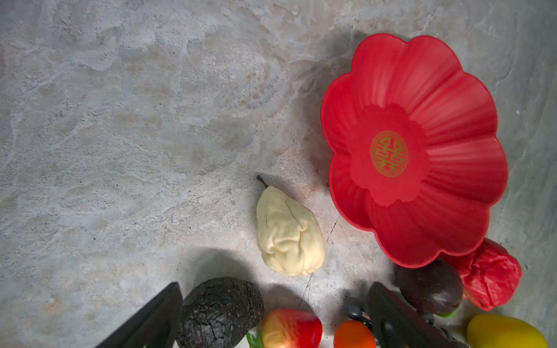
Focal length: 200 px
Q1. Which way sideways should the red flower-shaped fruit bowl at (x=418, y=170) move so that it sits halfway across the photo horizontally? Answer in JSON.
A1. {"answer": "left"}

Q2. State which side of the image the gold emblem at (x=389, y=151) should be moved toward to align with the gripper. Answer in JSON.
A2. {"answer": "left"}

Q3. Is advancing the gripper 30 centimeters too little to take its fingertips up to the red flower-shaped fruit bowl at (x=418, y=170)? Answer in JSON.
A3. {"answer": false}

